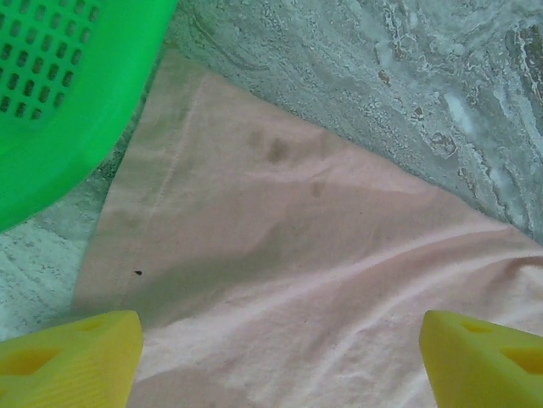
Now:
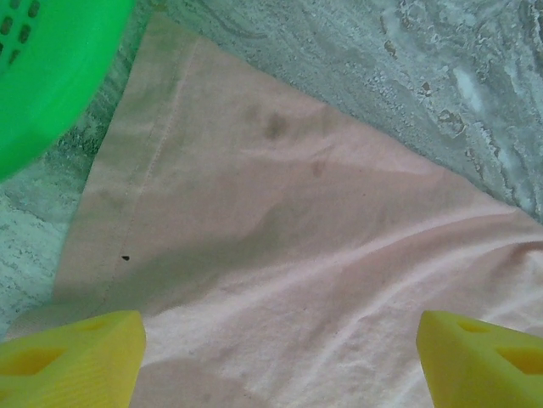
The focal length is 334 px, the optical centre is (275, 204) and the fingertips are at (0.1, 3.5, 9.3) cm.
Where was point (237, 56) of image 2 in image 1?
[241, 87]
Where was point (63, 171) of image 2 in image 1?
[83, 193]
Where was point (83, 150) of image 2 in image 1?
[102, 174]
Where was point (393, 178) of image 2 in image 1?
[388, 197]
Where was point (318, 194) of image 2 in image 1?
[317, 212]
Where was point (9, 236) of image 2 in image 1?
[34, 253]
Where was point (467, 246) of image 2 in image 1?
[462, 261]
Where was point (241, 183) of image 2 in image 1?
[245, 202]
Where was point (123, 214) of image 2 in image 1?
[136, 232]
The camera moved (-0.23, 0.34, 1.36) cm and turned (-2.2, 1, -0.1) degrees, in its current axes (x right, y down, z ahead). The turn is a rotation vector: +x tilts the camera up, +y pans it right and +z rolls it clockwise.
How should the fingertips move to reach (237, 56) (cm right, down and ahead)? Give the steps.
Same point in image 1: (241, 87)
Lens distortion: small
Corrected for the turn = (241, 87) rotated by (2.2, -1, 0.1) degrees = (235, 72)
Shift in y = 72 - 56 = 16 px
Pixels from centre = 72 - 204 = -132 px
Depth = (focal length * move down - pixels from centre * move ahead) / shift = (334 * 0.34 - (-132) * 1.36) / 16 = (113.56 - (-179.52)) / 16 = 293.08 / 16 = 18.3 cm
Right of the camera = (x - centre x) * depth / focal length = (237 - 275) * 18.3 / 334 = -2.1 cm
Down from the camera = (y - centre y) * depth / focal length = (56 - 204) * 18.3 / 334 = -8.1 cm
Offset = (right, down, depth) - fingertips = (-2.1, -8.1, 18.3) - (0.1, 3.5, 9.3) = (-2.2, -11.6, 9.0) cm
Between the fingers? no
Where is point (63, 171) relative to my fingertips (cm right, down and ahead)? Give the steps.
Same point in image 1: (83, 193)
Lens distortion: small
Corrected for the turn = (83, 193) rotated by (2.2, -1, 0.1) degrees = (75, 180)
Shift in x = 75 - 63 = 12 px
Pixels from centre = 75 - 275 = -200 px
Depth = (focal length * move right - pixels from centre * move ahead) / shift = (334 * (-0.23) - (-200) * 1.36) / 12 = (-76.82 - (-272)) / 12 = 195.18 / 12 = 16.3 cm
Right of the camera = (x - centre x) * depth / focal length = (63 - 275) * 16.3 / 334 = -10.3 cm
Down from the camera = (y - centre y) * depth / focal length = (171 - 204) * 16.3 / 334 = -1.6 cm
Offset = (right, down, depth) - fingertips = (-10.3, -1.6, 16.3) - (0.1, 3.5, 9.3) = (-10.4, -5.1, 7.0) cm
Between the fingers? no
